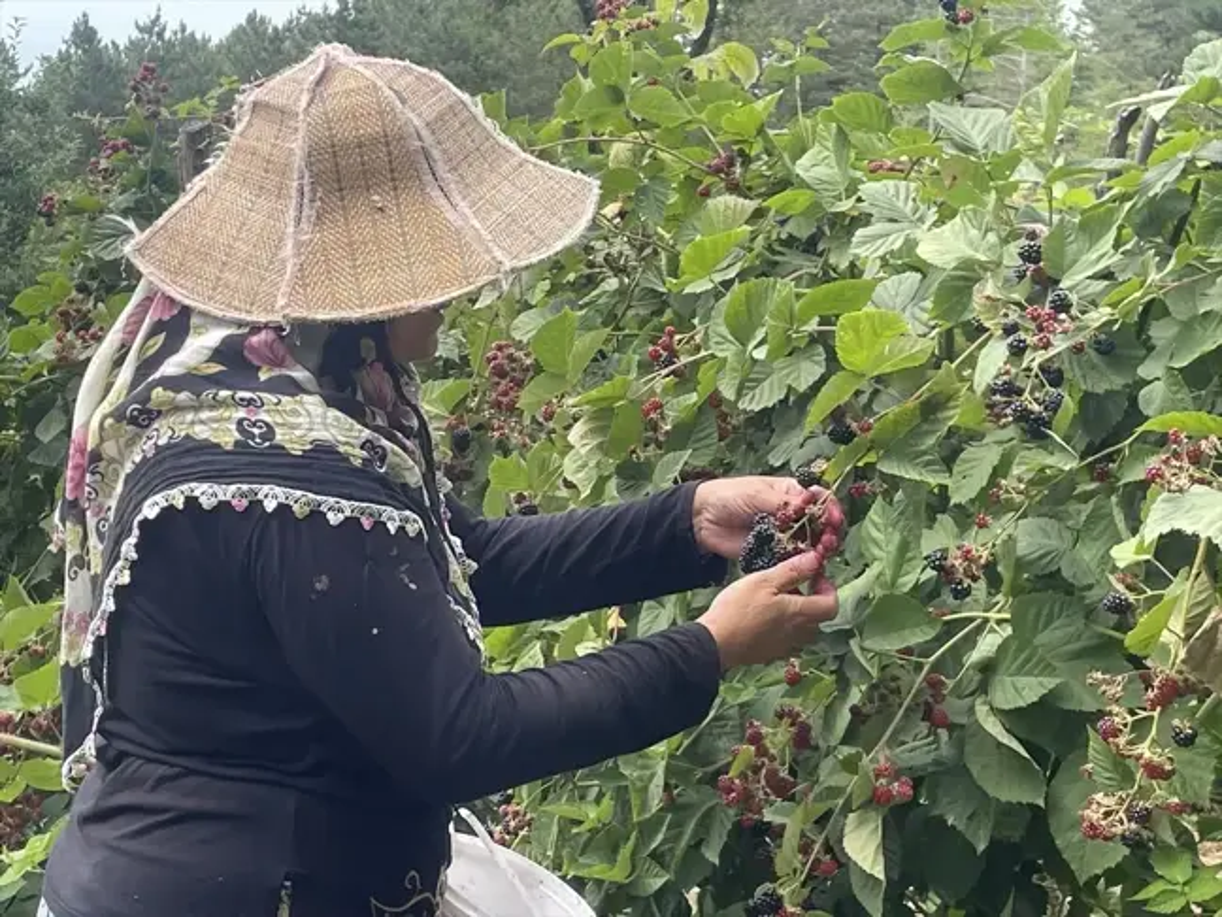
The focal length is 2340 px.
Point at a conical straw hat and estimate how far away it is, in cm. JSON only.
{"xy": [359, 200], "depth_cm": 189.8}
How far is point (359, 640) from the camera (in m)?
1.825
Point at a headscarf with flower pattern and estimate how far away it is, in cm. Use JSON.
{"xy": [231, 459], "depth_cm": 185.7}
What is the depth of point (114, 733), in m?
1.994
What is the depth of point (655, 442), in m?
2.417
